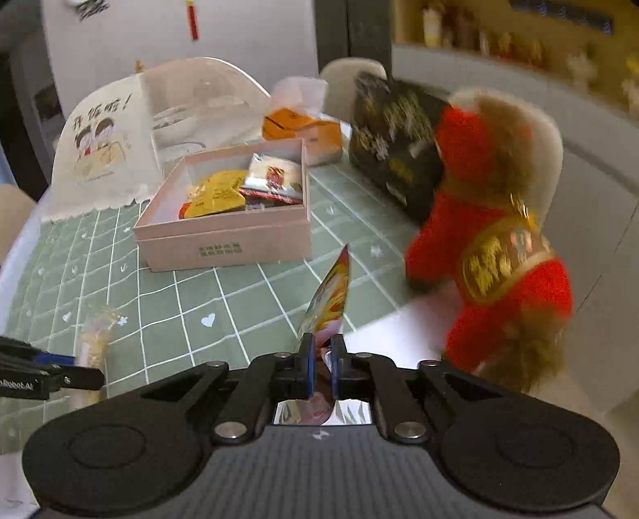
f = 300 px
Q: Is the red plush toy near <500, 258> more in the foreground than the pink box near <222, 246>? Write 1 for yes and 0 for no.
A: 1
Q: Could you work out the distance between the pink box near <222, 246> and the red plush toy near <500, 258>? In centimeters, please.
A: 26
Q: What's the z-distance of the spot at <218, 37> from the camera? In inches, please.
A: 59
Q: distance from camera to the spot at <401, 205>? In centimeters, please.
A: 38
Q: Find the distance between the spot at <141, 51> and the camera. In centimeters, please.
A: 133
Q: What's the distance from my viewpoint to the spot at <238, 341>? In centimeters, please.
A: 26
